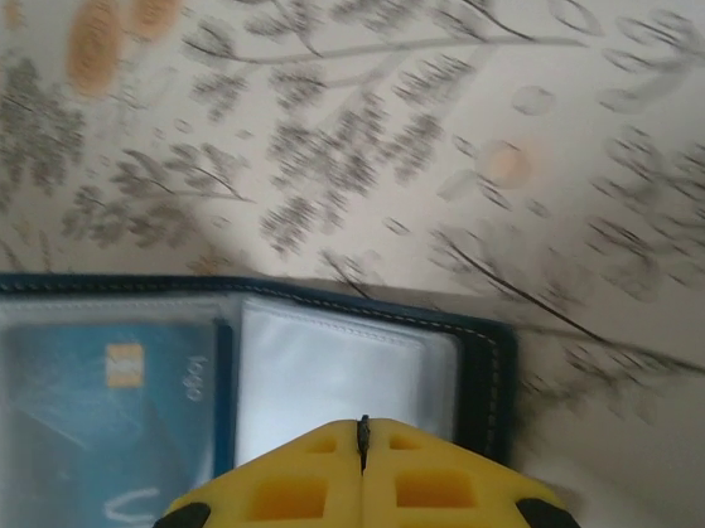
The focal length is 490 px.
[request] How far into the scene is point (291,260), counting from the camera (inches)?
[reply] 5.3 inches
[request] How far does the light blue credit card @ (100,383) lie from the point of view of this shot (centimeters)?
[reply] 12.1 centimeters
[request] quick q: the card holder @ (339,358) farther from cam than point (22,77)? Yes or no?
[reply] No
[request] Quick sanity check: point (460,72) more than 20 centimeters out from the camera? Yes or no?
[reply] No
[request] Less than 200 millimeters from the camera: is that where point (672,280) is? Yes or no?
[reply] Yes
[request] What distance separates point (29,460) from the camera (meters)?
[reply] 0.115 meters
